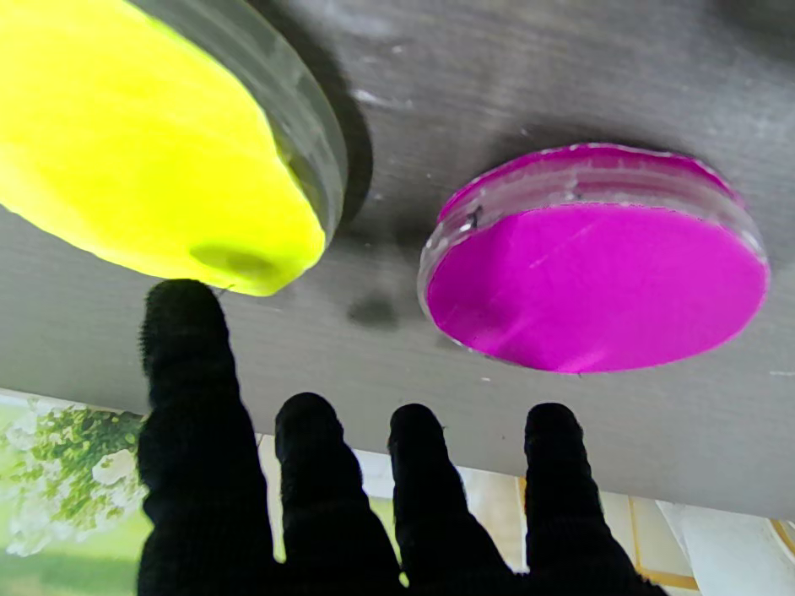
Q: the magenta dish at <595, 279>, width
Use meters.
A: I'd say 0.077 meters.
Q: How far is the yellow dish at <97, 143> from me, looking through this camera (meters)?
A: Roughly 0.089 meters.
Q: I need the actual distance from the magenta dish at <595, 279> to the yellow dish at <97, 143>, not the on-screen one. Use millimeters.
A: It comes to 111 millimeters.
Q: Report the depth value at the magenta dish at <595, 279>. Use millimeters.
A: 113 millimeters, roughly.
